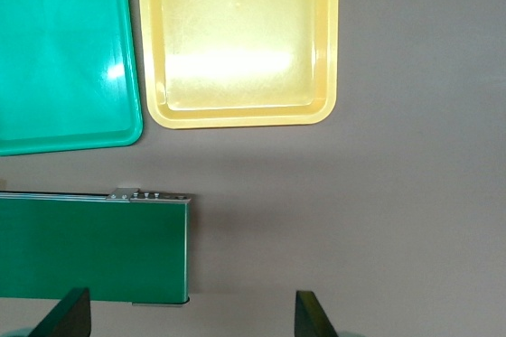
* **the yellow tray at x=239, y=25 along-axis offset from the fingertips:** 35.9 centimetres
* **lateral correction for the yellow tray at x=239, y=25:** Right
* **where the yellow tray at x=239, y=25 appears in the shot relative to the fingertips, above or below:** Above
